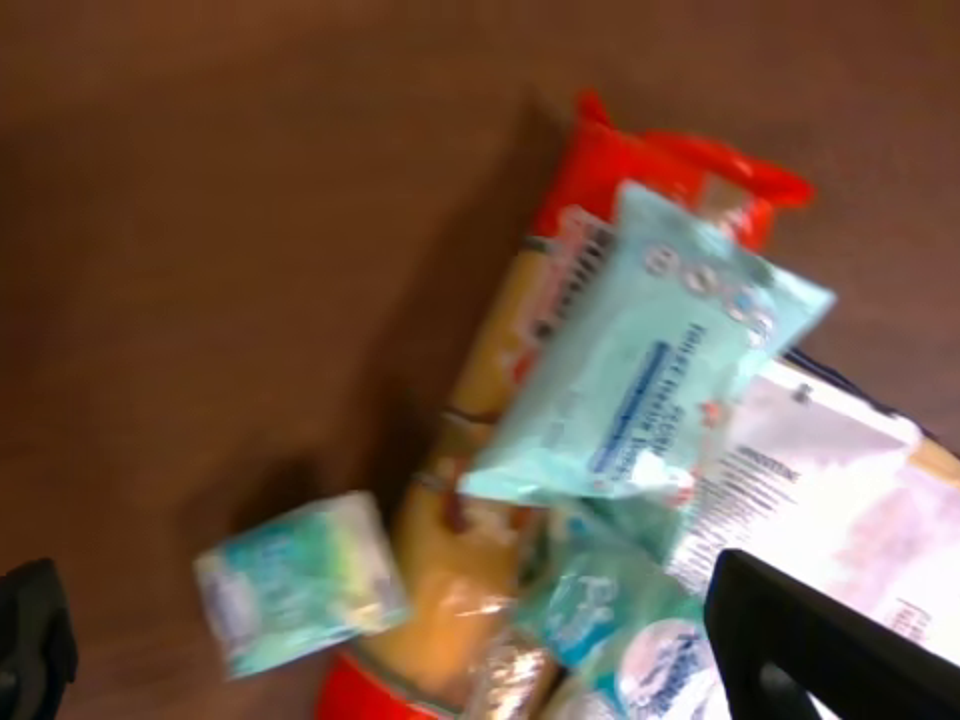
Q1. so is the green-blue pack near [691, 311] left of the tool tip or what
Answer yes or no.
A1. No.

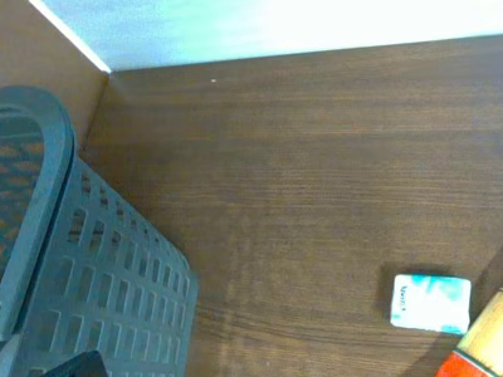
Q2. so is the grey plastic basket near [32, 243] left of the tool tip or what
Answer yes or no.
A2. Yes.

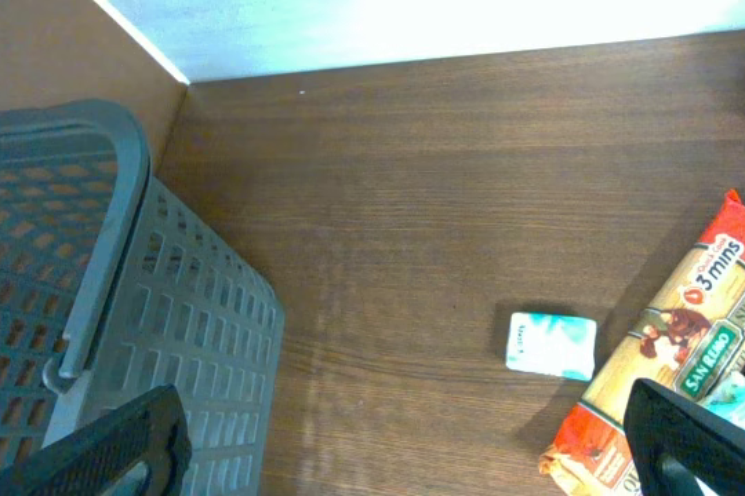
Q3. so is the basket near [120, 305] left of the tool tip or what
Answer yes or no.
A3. Yes.

